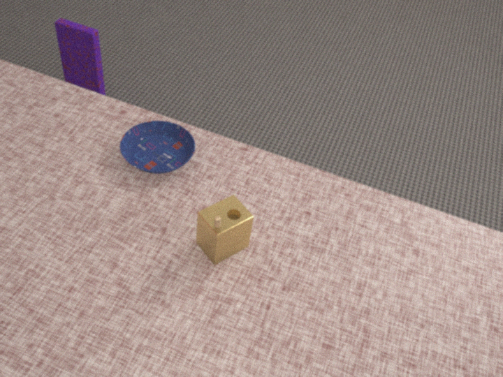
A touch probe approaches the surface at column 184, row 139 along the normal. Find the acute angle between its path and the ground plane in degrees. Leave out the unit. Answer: 39
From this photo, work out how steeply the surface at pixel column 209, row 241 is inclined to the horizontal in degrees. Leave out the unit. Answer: 90
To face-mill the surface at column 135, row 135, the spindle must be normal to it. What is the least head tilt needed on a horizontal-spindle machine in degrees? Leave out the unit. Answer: 39
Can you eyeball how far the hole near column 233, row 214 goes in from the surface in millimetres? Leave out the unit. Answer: 11
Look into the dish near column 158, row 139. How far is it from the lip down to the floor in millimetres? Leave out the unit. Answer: 19
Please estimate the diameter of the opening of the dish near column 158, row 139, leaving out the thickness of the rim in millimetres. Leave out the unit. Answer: 117
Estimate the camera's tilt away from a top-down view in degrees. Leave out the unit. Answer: 43
